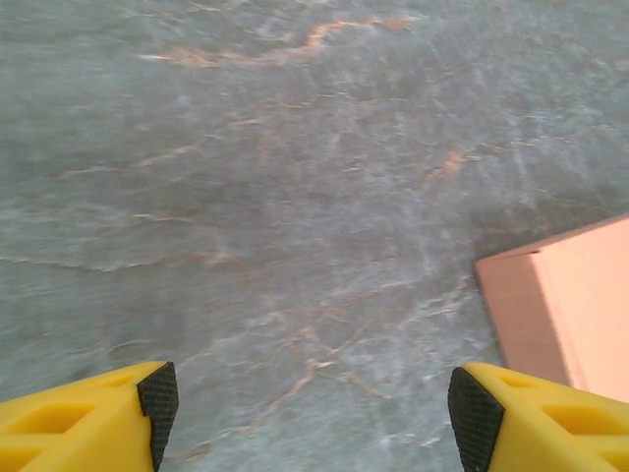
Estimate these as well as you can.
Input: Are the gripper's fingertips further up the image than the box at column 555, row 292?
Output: no
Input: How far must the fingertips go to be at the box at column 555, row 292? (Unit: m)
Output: 0.161 m
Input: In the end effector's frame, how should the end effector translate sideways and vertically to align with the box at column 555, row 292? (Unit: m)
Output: right: 0.123 m and down: 0.039 m
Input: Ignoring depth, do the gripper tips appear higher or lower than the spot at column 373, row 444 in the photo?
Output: higher
